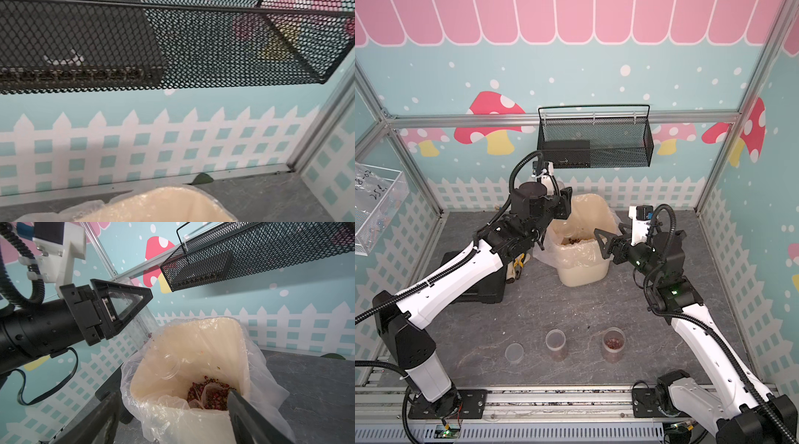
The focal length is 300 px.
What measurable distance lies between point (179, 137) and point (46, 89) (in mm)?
404

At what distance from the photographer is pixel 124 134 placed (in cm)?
55.2

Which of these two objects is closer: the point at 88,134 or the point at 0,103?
the point at 0,103

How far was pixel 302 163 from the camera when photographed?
0.805 metres

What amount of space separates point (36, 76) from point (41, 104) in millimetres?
243

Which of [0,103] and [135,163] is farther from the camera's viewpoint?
[135,163]

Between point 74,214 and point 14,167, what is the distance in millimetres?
337

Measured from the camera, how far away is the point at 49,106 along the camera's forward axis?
449mm

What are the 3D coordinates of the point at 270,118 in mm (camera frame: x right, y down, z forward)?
(191, 15, 686)

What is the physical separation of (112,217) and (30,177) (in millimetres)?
356

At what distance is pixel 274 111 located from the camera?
67.5 centimetres

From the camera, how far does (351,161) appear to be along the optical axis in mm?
708

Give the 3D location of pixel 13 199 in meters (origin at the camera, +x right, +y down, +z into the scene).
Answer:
(-0.306, 0.153, 0.517)

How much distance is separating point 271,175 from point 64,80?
0.611 metres

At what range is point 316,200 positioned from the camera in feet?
2.359

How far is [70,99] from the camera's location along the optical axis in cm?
45.8

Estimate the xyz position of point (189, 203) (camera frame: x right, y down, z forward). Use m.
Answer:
(0.008, 0.078, 0.282)

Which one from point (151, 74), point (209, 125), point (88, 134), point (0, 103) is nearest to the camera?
point (151, 74)

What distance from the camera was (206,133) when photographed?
0.638 meters

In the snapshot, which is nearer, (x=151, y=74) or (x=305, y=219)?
(x=151, y=74)

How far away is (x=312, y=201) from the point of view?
2.343ft

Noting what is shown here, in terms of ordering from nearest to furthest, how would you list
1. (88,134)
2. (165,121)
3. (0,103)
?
(0,103) < (88,134) < (165,121)

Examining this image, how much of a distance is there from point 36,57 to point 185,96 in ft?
1.173
